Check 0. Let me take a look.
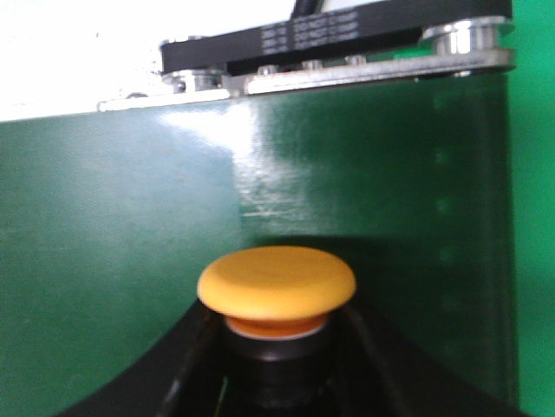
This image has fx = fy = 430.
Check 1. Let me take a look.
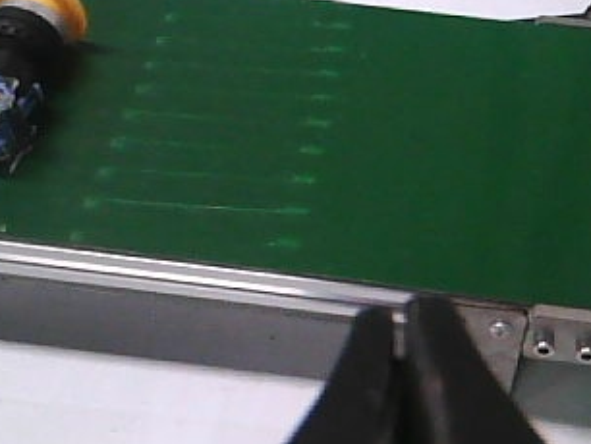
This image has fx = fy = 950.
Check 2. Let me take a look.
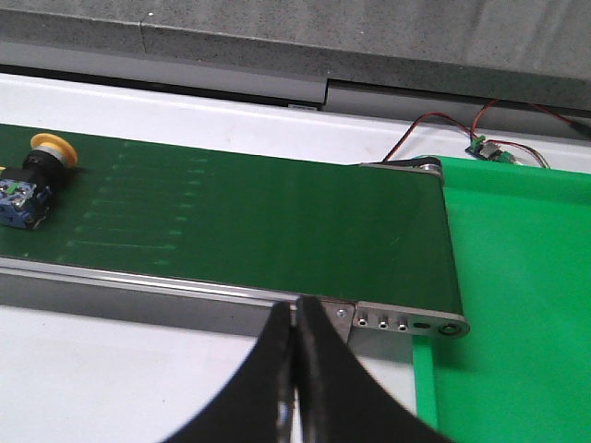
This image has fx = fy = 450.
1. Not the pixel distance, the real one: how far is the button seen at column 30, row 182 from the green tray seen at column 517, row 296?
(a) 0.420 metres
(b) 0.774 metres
(a) 0.420 metres
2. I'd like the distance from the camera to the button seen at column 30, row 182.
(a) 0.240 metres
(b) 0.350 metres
(b) 0.350 metres
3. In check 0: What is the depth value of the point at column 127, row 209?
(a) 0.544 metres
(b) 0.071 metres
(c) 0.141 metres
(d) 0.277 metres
(c) 0.141 metres
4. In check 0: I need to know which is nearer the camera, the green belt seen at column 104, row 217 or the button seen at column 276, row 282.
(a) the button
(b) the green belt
(a) the button
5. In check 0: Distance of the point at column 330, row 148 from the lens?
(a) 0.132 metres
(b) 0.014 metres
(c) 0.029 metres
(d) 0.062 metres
(a) 0.132 metres
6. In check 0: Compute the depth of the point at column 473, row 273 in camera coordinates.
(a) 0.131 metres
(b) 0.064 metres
(a) 0.131 metres
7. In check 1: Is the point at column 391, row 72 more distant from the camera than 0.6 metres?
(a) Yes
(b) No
(b) No
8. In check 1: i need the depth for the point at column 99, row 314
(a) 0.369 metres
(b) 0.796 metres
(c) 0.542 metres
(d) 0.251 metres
(a) 0.369 metres
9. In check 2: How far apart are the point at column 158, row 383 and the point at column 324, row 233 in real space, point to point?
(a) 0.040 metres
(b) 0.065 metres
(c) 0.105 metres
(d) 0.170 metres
(d) 0.170 metres
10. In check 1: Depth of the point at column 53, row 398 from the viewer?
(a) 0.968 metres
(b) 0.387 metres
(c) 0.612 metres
(b) 0.387 metres
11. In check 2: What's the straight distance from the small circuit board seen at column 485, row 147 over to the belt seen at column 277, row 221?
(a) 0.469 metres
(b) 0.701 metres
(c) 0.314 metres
(c) 0.314 metres
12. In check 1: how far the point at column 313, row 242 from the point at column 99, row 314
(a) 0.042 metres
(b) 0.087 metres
(b) 0.087 metres
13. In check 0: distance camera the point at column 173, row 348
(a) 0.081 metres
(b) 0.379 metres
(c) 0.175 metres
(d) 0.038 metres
(a) 0.081 metres
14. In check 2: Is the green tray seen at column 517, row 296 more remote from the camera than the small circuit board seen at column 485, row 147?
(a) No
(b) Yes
(a) No
